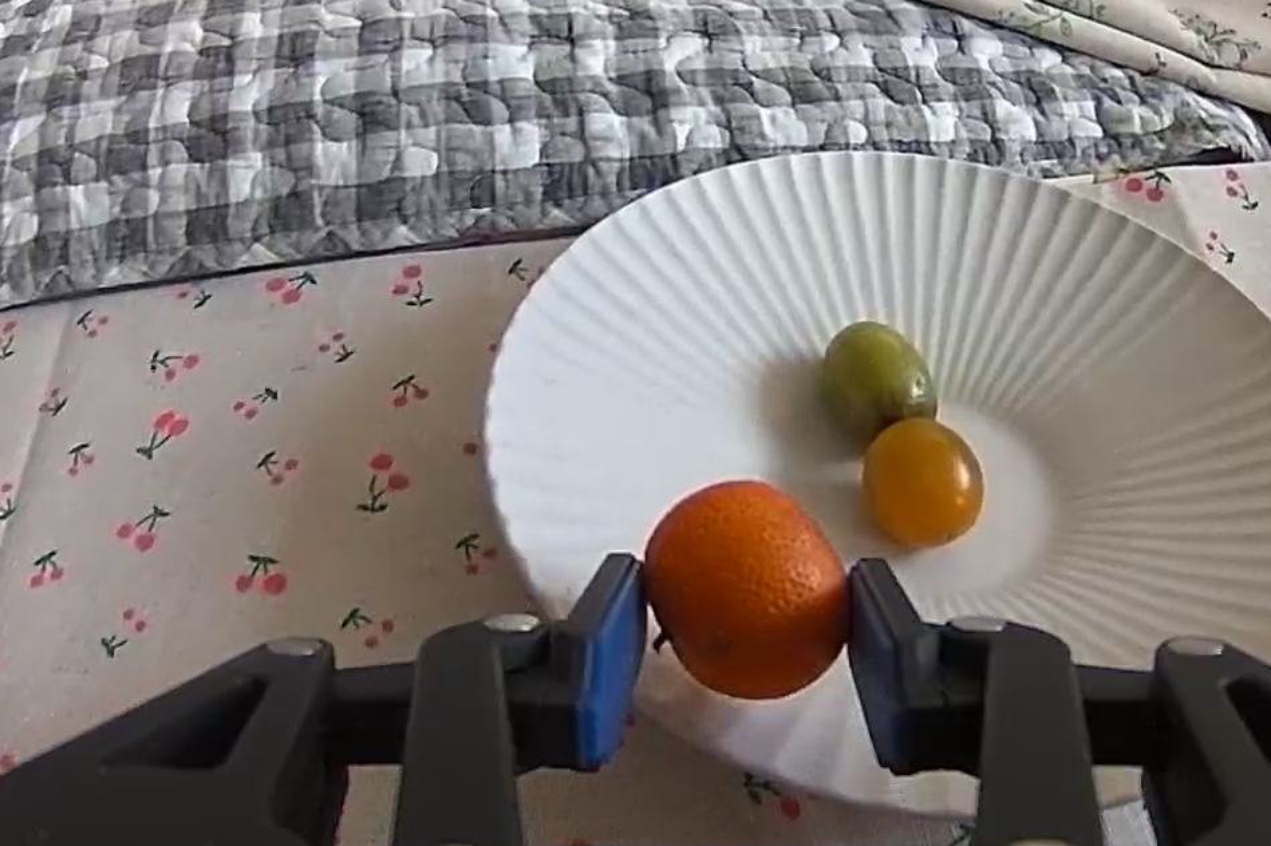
Along the camera's depth axis, the green fruit seen at (876, 378) relative to the small orange seen at (742, 577) is farther.
Vertical direction of the green fruit seen at (876, 378) from the small orange seen at (742, 577) in the frame: up
